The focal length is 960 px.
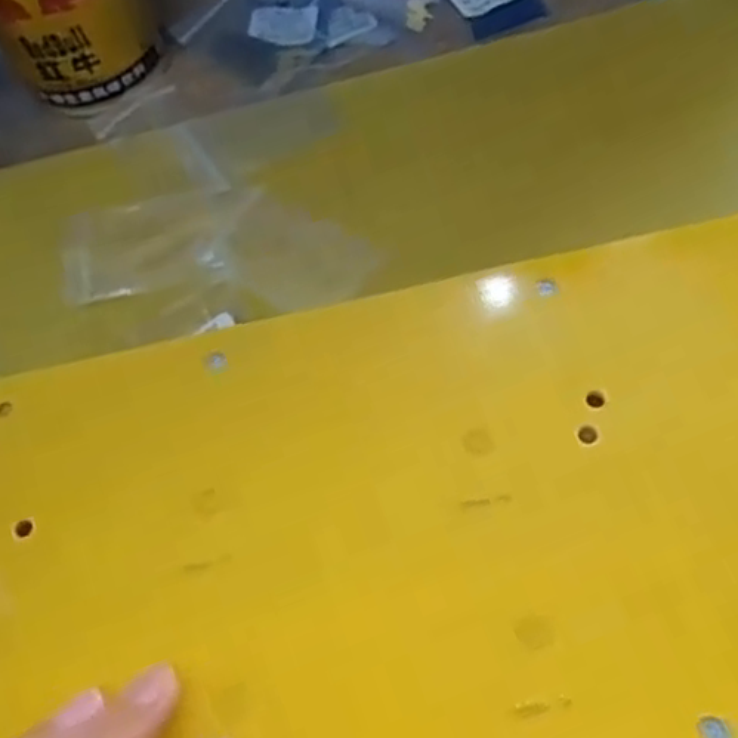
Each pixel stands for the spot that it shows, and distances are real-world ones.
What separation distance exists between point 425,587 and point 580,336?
80 mm

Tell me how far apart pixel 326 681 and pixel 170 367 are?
95mm

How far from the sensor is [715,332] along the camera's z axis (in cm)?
25.6

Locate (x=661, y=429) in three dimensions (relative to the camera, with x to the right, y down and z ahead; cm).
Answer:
(7.4, 1.5, 24.3)

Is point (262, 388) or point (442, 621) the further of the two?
point (262, 388)

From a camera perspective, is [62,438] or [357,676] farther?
[62,438]

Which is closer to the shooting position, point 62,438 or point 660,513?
point 660,513

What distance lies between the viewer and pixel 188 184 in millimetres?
355

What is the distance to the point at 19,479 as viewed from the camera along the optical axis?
0.836 ft

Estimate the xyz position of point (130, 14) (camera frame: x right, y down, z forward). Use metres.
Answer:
(-0.094, -0.140, 0.368)

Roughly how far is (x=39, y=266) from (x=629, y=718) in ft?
0.832

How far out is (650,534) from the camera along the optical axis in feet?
0.751

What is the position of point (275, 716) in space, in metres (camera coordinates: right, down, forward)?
(-0.021, 0.077, 0.219)

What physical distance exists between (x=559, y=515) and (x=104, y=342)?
174 mm

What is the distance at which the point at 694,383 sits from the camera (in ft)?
0.817

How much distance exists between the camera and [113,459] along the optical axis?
0.254 m

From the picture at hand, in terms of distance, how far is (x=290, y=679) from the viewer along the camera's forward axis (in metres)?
0.223

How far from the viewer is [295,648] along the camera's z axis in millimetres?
227

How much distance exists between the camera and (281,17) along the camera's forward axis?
39.9cm

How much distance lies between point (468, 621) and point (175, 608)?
0.227 feet

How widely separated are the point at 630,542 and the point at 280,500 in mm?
86
